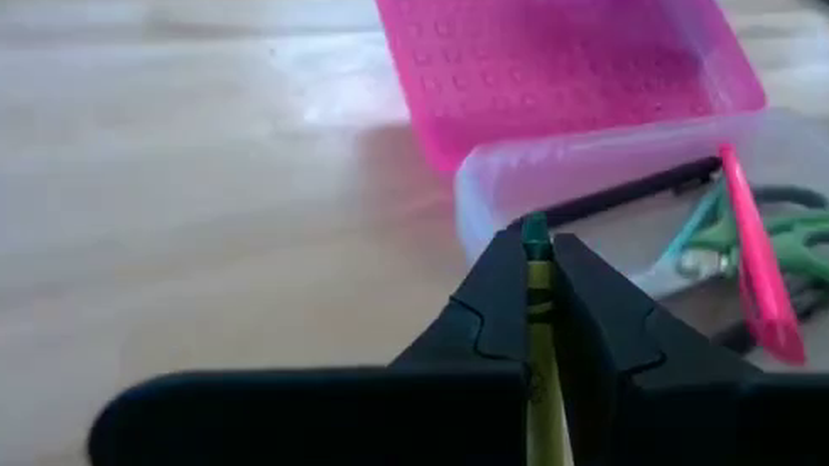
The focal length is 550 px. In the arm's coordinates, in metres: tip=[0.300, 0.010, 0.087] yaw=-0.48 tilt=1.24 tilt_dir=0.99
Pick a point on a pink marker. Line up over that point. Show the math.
Pink marker: at (758, 265)
Where the gripper would land: (446, 461)
Error right in the image ≈ 0.114 m
Error up in the image ≈ 0.071 m
Image right, in the arm's axes = (cos(yaw), sin(yaw)) = (cos(-0.48), sin(-0.48)) = (0.887, -0.462)
Image up, in the arm's axes = (-sin(yaw), cos(yaw)) = (0.462, 0.887)
Move = error right × image right + error up × image up = 0.114 × (0.887, -0.462) + 0.071 × (0.462, 0.887) = (0.134, 0.010) m
New position = tip + move = (0.300, 0.010) + (0.134, 0.010) = (0.434, 0.020) m
Length of the move = √(0.134² + 0.010²) = 0.134 m
Already lined up (within 0.02 m)? 0.134 ≥ 0.02, so no
